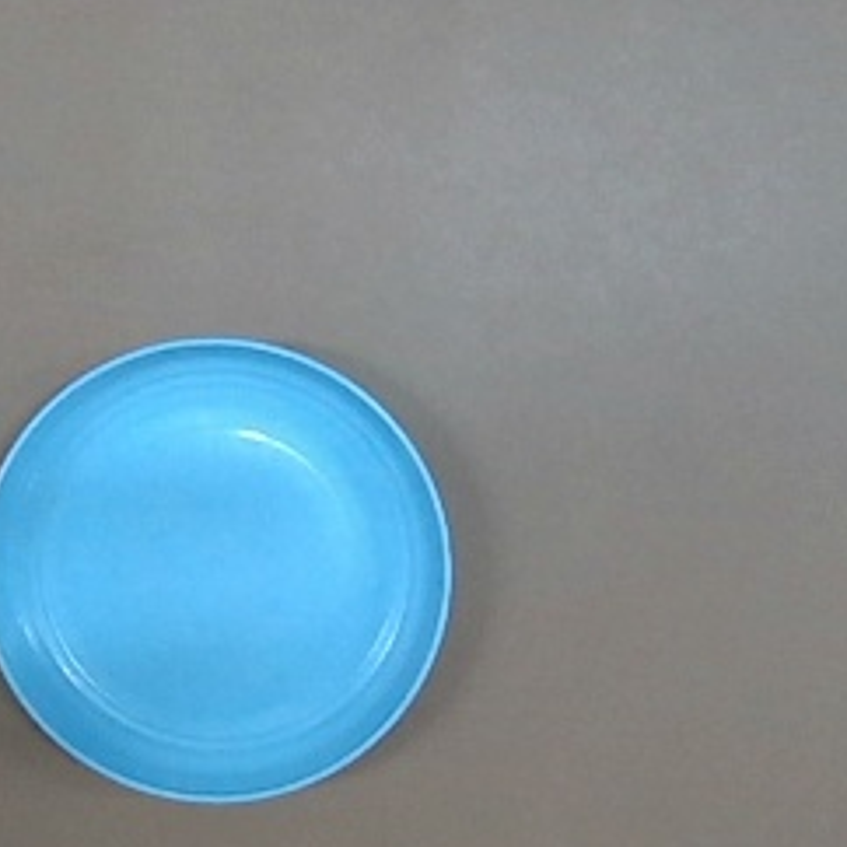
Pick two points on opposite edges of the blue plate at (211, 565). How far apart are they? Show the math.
Real size ≈ 19.6 cm
Opposite edges: (215, 341), (215, 799)
Apparent size = 799 − 341 = 458 px
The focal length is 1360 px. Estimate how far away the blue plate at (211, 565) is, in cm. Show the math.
Depth = focal length × real size / apparent size = 1360 × 19.6 / 458 = 58.2 cm
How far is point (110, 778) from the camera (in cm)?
57.7
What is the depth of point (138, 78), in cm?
57.2
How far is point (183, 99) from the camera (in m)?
0.573
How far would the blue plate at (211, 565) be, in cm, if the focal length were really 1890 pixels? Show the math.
Depth = focal length × real size / apparent size = 1890 × 19.6 / 458 = 80.9 cm
